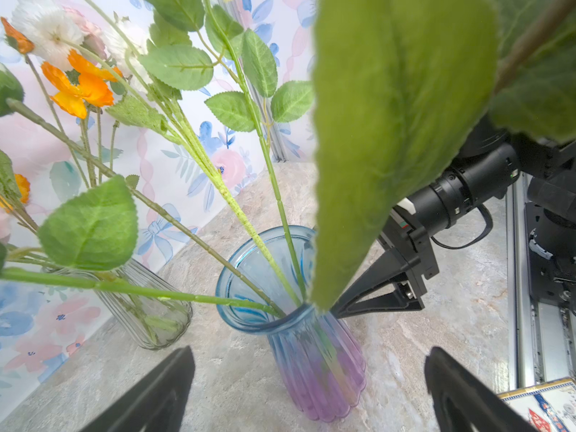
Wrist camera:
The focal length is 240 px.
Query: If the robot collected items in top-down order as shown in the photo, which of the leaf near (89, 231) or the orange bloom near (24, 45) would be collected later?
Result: the leaf
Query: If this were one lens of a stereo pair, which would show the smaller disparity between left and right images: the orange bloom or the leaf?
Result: the orange bloom
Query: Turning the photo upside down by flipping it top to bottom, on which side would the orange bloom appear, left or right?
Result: left
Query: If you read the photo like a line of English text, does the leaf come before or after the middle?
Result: before
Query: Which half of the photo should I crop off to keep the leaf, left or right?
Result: right
